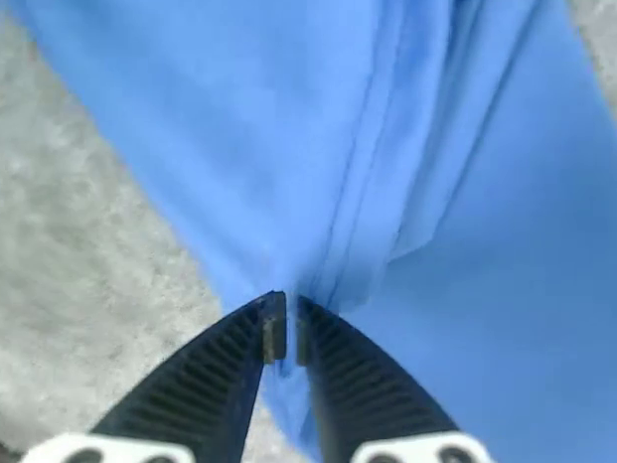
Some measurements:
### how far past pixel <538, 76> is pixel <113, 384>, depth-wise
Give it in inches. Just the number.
3.6

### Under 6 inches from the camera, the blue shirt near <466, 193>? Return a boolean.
True

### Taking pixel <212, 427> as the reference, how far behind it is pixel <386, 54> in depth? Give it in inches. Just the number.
1.0

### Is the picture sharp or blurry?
The picture is somewhat blurry and lacks fine detail.

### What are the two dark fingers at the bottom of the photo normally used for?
gripping and picking things up

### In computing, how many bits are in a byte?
eight

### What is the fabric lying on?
a mottled grey surface

